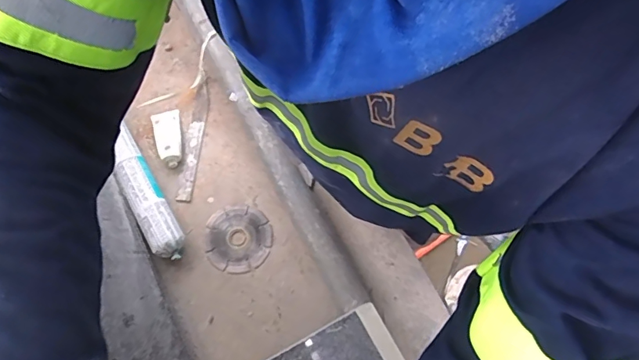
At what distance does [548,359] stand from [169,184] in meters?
0.60

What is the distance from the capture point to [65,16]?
0.23 meters

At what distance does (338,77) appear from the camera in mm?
214

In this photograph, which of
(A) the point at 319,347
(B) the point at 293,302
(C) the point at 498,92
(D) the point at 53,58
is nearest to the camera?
(C) the point at 498,92

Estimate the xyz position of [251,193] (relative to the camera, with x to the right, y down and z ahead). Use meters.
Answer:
(-0.108, 0.021, 0.722)

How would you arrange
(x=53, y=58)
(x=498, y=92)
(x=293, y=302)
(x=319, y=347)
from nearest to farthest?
1. (x=498, y=92)
2. (x=53, y=58)
3. (x=319, y=347)
4. (x=293, y=302)

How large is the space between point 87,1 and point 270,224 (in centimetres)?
51.5

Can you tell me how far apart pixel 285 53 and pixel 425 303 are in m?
0.55

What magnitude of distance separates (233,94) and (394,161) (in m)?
0.45

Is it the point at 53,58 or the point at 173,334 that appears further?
the point at 173,334

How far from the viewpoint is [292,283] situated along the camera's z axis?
0.69 metres

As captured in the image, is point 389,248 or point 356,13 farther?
point 389,248

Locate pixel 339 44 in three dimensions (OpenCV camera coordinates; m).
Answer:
(0.010, -0.065, 0.215)

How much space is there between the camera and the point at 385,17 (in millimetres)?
198

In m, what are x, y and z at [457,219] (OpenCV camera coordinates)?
(0.107, 0.030, 0.349)

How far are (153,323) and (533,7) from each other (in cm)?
58.3

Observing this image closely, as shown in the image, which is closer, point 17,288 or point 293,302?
point 17,288

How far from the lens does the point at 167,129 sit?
728 mm

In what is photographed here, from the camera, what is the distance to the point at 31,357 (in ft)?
0.72

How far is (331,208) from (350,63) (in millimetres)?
511

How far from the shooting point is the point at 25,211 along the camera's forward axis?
23.6 cm

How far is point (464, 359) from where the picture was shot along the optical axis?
0.33 meters

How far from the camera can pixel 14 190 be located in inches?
9.19
